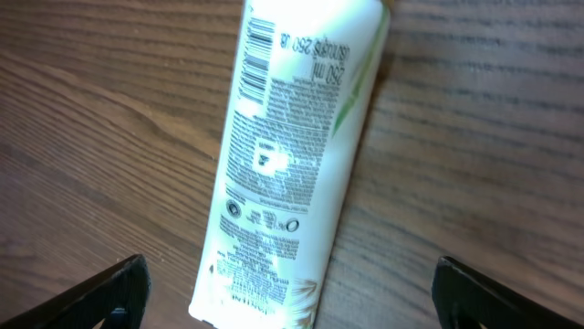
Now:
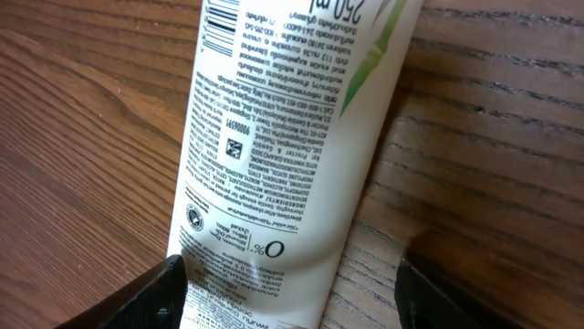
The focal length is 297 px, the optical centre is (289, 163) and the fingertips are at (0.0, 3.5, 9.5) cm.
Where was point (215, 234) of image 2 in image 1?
[250, 219]
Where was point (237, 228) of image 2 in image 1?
[267, 213]
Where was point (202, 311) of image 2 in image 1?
[236, 279]
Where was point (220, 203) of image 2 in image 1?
[254, 197]
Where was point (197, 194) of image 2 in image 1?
[236, 192]
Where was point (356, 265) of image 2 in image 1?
[347, 236]
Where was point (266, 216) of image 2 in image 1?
[287, 204]
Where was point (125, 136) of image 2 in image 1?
[157, 150]
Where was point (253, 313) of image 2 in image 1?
[278, 274]
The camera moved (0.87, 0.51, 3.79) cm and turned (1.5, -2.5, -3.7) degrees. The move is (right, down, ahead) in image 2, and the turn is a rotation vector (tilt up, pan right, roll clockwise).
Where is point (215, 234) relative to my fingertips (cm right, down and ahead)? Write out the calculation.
Same point in image 1: (250, 219)
Lens distortion: small
Corrected for the turn = (250, 219) rotated by (-1.5, 2.5, 3.7) degrees = (259, 225)
Shift in x = 259 − 215 = 44 px
Pixels from centre = 259 − 289 = -30 px
Depth = (focal length × move right − pixels from centre × move ahead) ÷ shift = (297 × 0.87 − (-30) × 3.79) ÷ 44 = (258.39 − (-113.7)) ÷ 44 = 372.09 ÷ 44 = 8.5 cm
Right of the camera = (x − centre x) × depth ÷ focal length = (215 − 289) × 8.5 ÷ 297 = -2.1 cm
Down from the camera = (y − centre y) × depth ÷ focal length = (234 − 163) × 8.5 ÷ 297 = 2.0 cm
From the fingertips = (right, down, depth) − fingertips = (-2.1, 2.0, 8.5) − (0.0, 3.5, 9.5) = (-2.1, -1.5, -1.0) cm
Would closing now pinch that exact spot? maybe
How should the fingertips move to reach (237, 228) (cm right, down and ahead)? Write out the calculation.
Same point in image 1: (267, 213)
Lens distortion: small
Corrected for the turn = (267, 213) rotated by (-1.5, 2.5, 3.7) degrees = (276, 220)
Shift in x = 276 − 237 = 39 px
Pixels from centre = 276 − 289 = -13 px
Depth = (focal length × move right − pixels from centre × move ahead) ÷ shift = (297 × 0.87 − (-13) × 3.79) ÷ 39 = (258.39 − (-49.27)) ÷ 39 = 307.66 ÷ 39 = 7.9 cm
Right of the camera = (x − centre x) × depth ÷ focal length = (237 − 289) × 7.9 ÷ 297 = -1.4 cm
Down from the camera = (y − centre y) × depth ÷ focal length = (228 − 163) × 7.9 ÷ 297 = 1.7 cm
From the fingertips = (right, down, depth) − fingertips = (-1.4, 1.7, 7.9) − (0.0, 3.5, 9.5) = (-1.4, -1.8, -1.6) cm
Would closing now pinch that exact spot? no
